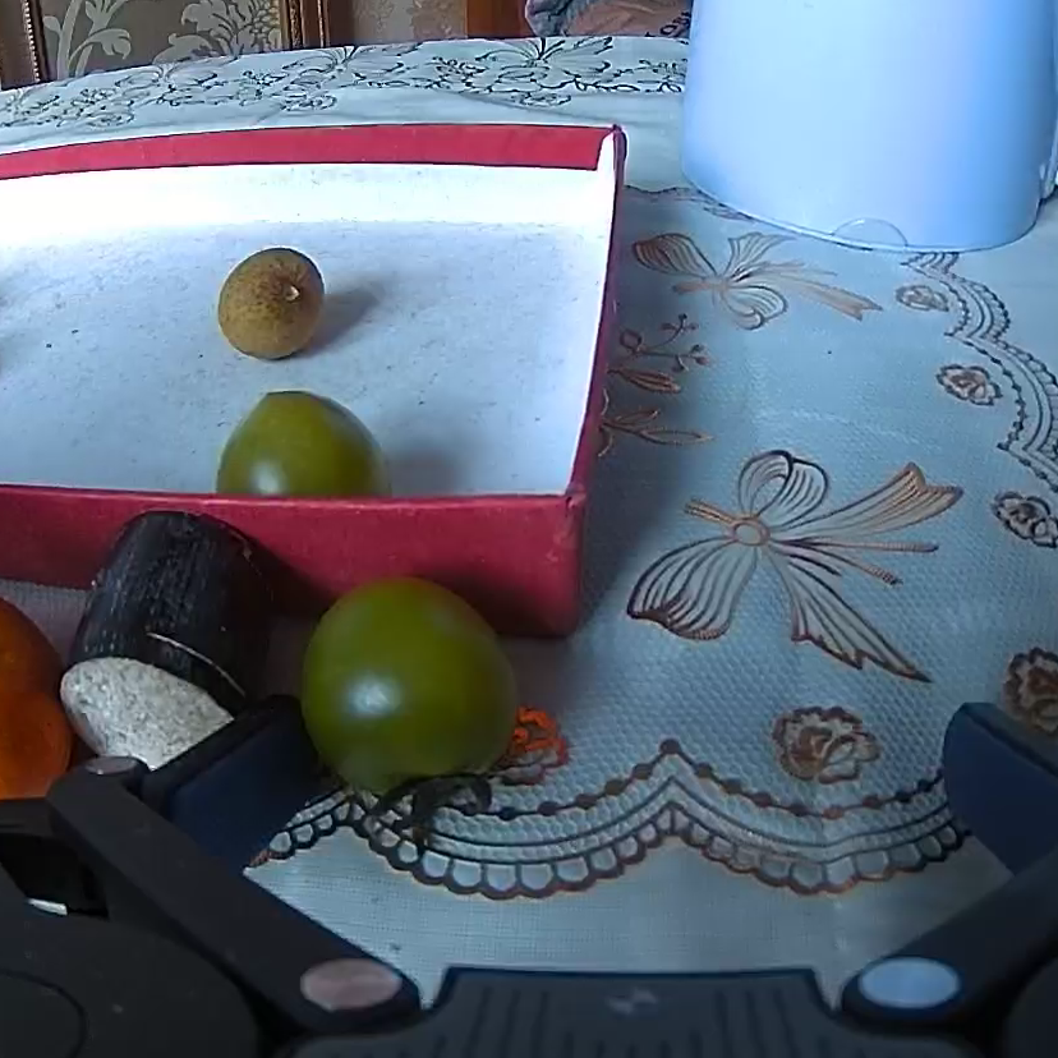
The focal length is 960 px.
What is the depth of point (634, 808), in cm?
14.8
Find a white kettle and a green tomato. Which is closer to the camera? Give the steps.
White kettle: pixel (888, 59), depth: about 29.4 cm
Green tomato: pixel (405, 676), depth: about 12.9 cm
Depths: 12.9 < 29.4
Closer to the camera: green tomato
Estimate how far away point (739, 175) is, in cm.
33.7
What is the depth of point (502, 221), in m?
0.314
